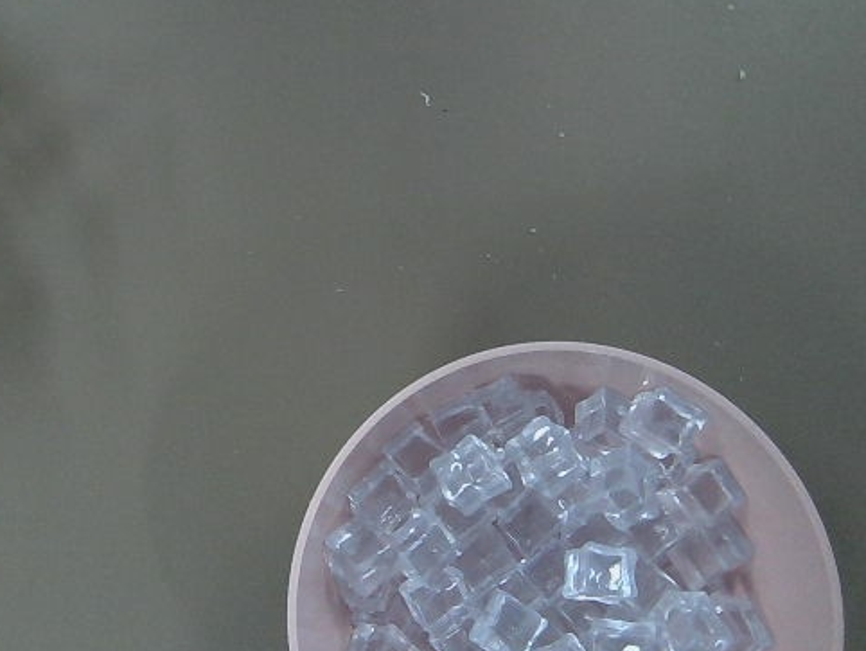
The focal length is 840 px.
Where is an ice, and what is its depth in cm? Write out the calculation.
Position in the image: (469, 475)
Opposite edges: (442, 493), (498, 456)
Size in the image = √((498 - 442)² + (493 - 456)²) = 67 px
Physical size ≈ 2.7 cm
Depth = focal length × physical size / size in the image = 840 × 2.7 / 67 = 33.9 cm
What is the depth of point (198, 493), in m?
0.408
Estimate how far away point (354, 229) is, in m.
0.413
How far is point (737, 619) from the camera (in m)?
0.330
